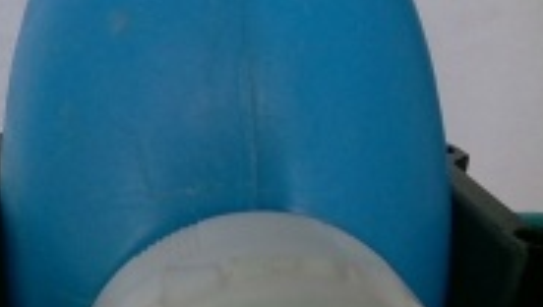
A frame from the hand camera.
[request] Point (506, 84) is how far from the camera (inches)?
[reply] 10.0in
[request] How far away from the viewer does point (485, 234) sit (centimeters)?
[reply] 8.9cm
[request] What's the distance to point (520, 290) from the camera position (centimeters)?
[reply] 8.4cm
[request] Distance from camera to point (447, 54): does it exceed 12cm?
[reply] Yes
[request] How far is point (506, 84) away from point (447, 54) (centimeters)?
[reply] 2.6cm
